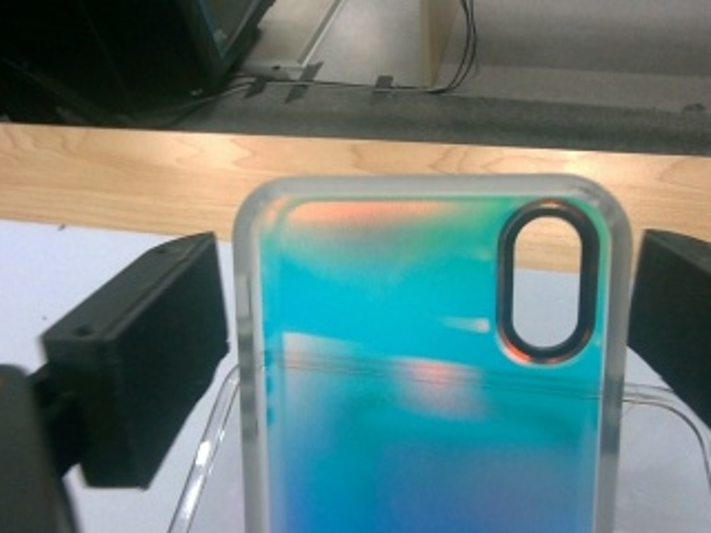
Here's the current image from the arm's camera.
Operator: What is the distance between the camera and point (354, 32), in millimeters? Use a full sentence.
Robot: Measured from the camera, point (354, 32) is 1733 mm away.
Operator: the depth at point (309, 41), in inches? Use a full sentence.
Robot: Point (309, 41) lies at roughly 68.3 in from the camera.
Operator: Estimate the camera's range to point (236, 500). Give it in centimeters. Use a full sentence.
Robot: The range from the camera to point (236, 500) is 16.2 cm.
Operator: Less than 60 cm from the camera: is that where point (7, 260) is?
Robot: Yes
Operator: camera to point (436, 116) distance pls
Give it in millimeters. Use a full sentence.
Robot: The distance from the camera to point (436, 116) is 1405 mm.
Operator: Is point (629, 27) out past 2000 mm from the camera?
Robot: No
